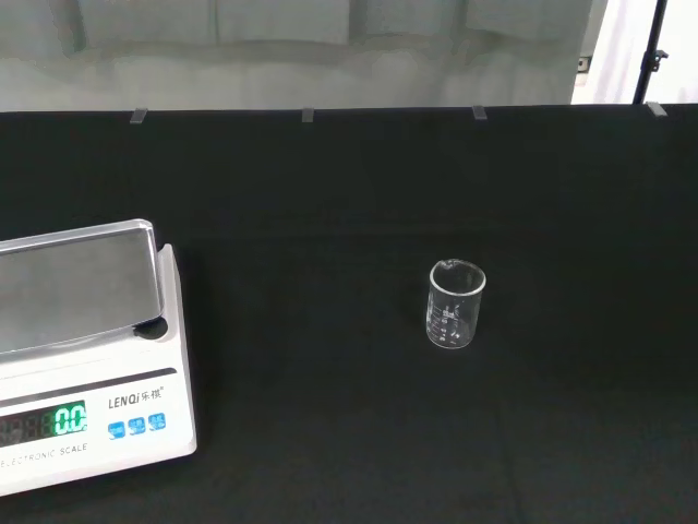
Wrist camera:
the spot at [588, 505] distance to camera - 0.538 m
the spot at [118, 371] camera range - 0.590 m
real distance the spot at [398, 395] to the spot at [118, 371] - 0.253 m
the spot at [356, 31] observed depth - 1.233 m
